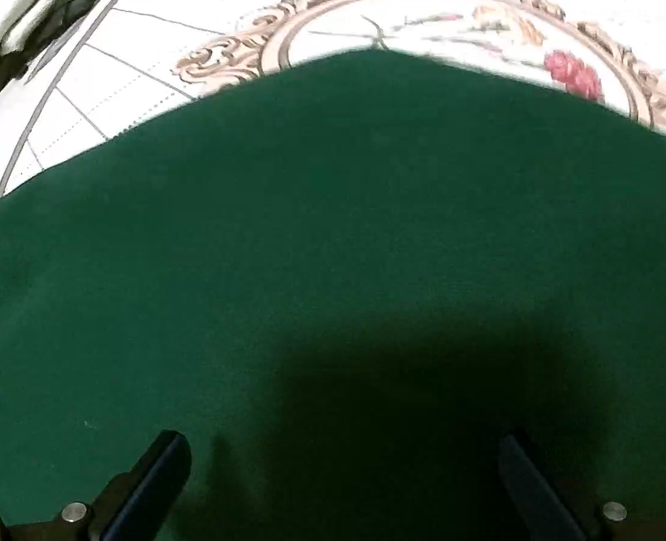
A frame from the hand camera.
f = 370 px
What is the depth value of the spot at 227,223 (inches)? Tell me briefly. Around 5.3 in.
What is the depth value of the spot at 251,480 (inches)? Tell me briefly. Around 4.0 in.
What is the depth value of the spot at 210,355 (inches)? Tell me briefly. Around 4.7 in.
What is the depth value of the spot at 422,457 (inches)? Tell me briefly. Around 3.8 in.
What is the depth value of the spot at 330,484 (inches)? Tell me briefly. Around 3.8 in.
